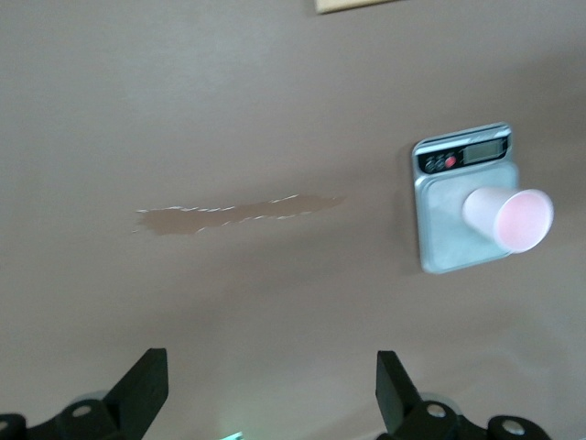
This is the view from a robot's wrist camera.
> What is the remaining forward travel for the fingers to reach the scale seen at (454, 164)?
0.340 meters
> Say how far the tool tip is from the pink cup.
0.380 meters
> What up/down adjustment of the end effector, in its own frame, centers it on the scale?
0.116 meters up
